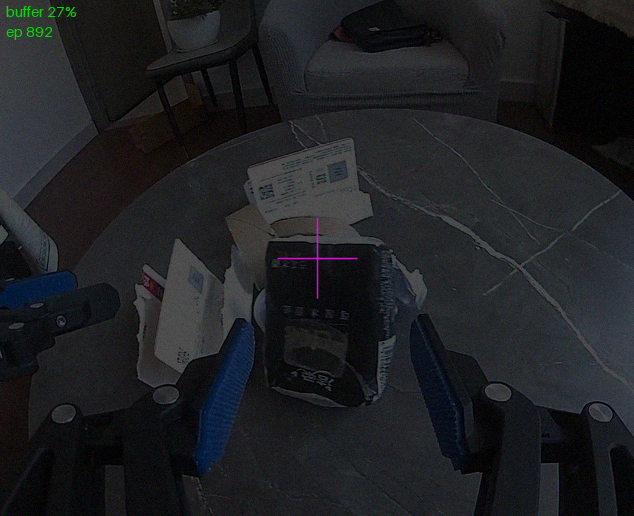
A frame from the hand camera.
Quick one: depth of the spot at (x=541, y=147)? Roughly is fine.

The depth of the spot at (x=541, y=147) is 285 mm.

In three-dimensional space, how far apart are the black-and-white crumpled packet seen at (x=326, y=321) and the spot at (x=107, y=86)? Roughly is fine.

Straight-line distance, the black-and-white crumpled packet seen at (x=326, y=321) to the spot at (x=107, y=86): 2570 mm.

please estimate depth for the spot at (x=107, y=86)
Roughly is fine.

The range from the camera to the spot at (x=107, y=86) is 1955 mm.

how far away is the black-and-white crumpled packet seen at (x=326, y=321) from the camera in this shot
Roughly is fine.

From the lens, the black-and-white crumpled packet seen at (x=326, y=321) is about 150 mm away.

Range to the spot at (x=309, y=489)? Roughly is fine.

Along the camera's viewing axis, the spot at (x=309, y=489) is 141 mm out.

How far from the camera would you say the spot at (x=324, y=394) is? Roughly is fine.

The spot at (x=324, y=394) appears at a camera distance of 154 mm.

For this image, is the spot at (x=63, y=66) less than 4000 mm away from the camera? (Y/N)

Y.

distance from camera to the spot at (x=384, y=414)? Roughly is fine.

Along the camera's viewing axis, the spot at (x=384, y=414) is 161 mm out.

